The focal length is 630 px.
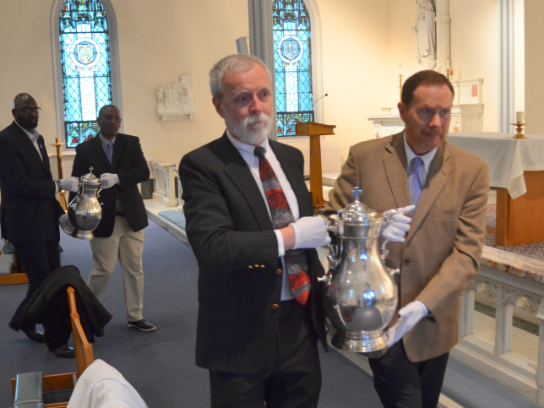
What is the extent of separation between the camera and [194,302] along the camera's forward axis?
531 cm

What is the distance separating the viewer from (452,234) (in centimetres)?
191

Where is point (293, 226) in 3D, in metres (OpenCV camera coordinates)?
(0.06, 0.06, 1.61)

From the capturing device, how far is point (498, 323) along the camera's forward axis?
125 inches

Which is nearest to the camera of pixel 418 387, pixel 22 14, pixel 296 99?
pixel 418 387

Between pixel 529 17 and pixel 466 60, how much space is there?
4.98 ft

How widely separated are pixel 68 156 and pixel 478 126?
24.6ft

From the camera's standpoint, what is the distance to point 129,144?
13.8 feet

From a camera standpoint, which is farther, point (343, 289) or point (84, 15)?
point (84, 15)

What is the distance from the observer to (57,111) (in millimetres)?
11800

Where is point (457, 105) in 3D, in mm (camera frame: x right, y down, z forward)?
(3188, -1699, 10834)

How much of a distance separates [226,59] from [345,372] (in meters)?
2.52

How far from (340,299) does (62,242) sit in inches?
293

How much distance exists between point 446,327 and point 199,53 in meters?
11.2

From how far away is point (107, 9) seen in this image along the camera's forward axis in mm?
12102

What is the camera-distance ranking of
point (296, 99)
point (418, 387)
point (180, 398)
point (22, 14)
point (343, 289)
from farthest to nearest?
point (296, 99) → point (22, 14) → point (180, 398) → point (418, 387) → point (343, 289)

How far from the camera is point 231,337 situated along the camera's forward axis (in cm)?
171

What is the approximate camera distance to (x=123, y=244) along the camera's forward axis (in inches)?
169

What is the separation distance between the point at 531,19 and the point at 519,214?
597 cm

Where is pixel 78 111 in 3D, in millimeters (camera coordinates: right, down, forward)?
(-3838, -1839, 12336)

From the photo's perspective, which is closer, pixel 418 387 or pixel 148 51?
pixel 418 387

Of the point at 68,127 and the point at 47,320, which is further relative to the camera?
the point at 68,127

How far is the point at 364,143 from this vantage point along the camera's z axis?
2.06m
